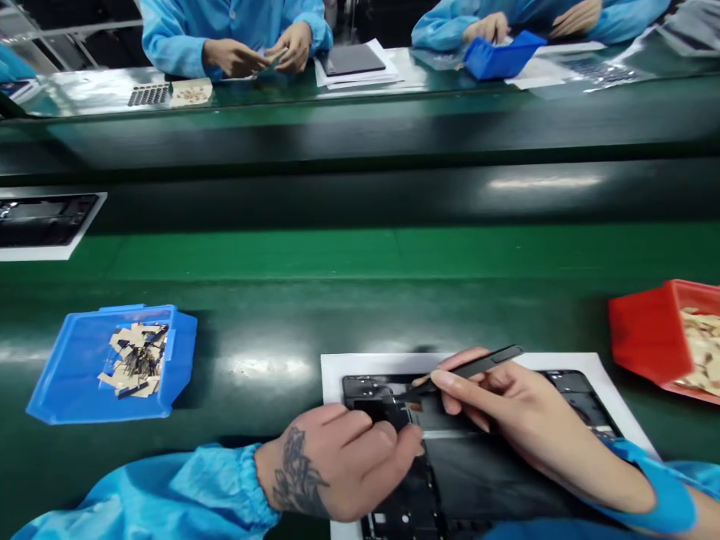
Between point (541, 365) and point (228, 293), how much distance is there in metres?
0.374

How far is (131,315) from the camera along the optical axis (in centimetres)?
25.1

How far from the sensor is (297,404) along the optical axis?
0.793ft

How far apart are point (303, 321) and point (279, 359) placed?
0.065 metres

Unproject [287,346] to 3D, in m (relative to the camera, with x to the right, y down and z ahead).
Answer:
(-0.087, 0.123, 0.272)

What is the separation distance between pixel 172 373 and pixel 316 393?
15.1 cm

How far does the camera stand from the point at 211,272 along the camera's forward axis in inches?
12.26

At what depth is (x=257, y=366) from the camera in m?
0.254

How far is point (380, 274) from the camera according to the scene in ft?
1.141

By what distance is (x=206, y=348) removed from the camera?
0.833ft

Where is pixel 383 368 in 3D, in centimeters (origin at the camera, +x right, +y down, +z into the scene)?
(2.3, 14.3, 27.6)

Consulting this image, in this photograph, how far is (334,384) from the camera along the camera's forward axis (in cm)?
25.7

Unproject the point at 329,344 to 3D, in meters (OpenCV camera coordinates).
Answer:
(-0.038, 0.118, 0.281)

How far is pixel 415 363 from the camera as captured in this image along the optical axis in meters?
0.285

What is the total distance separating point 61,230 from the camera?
0.309 m

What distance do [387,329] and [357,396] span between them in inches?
3.95

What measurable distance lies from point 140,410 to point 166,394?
0.132 feet
